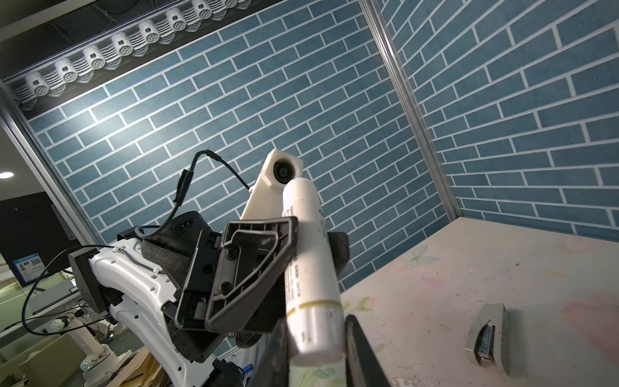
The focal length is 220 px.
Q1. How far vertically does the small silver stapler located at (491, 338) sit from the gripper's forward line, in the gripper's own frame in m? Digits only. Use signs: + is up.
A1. -0.234

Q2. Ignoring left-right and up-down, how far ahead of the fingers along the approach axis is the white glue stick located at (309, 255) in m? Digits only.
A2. 0.021

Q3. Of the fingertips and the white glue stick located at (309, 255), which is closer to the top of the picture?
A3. the white glue stick located at (309, 255)

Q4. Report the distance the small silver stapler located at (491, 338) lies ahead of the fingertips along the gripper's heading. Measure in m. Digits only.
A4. 0.145

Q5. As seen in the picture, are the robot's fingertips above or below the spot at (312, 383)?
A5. above

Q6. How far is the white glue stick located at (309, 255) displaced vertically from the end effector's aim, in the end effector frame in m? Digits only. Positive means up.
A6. 0.020

